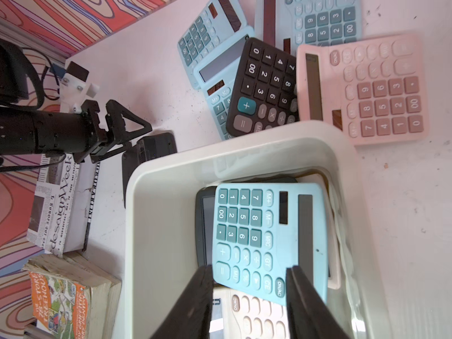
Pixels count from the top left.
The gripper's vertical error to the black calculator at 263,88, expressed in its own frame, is 2.6 inches up.
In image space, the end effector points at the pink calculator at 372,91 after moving up.
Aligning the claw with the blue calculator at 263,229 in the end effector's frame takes 0.4 inches right and 2.0 inches down.
